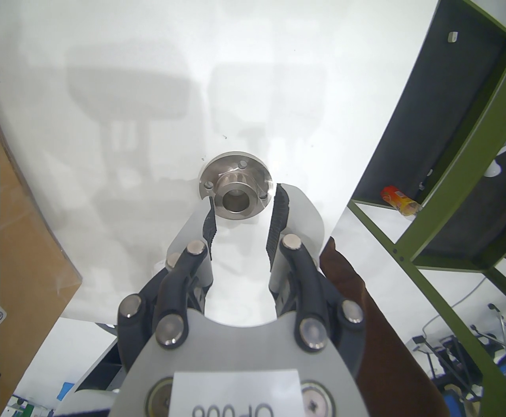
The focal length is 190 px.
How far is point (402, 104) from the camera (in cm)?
56.0
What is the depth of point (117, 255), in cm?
18.8
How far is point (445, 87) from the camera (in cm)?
53.0
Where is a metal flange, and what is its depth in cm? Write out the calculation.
Pixel: (235, 198)
Endpoints: (214, 158), (259, 212)
Apparent size = √((259 − 214)² + (212 − 158)²) = 70 px
Real size ≈ 4.8 cm
Depth = focal length × real size / apparent size = 190 × 4.8 / 70 = 13.0 cm
